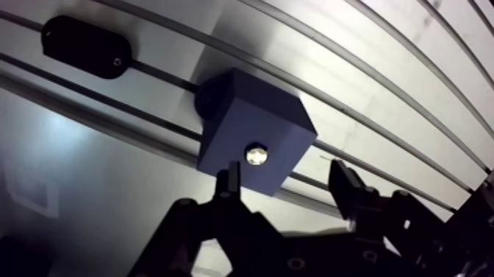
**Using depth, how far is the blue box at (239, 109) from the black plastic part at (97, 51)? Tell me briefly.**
Just about 5.8 inches.

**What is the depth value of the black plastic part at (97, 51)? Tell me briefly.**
It's roughly 9.1 inches from the lens.

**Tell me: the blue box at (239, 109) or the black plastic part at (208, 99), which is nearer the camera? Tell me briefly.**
It's the blue box.

